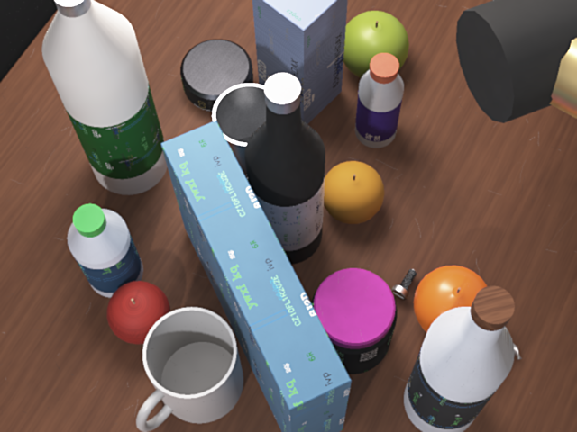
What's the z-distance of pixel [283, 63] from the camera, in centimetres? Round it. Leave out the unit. 102
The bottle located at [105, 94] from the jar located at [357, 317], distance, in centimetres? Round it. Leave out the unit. 32
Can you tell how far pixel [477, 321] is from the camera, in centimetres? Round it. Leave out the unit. 70
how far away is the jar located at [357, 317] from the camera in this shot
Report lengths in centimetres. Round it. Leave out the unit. 91
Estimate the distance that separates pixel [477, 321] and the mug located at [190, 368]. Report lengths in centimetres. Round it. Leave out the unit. 38
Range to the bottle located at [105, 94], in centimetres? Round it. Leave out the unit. 88
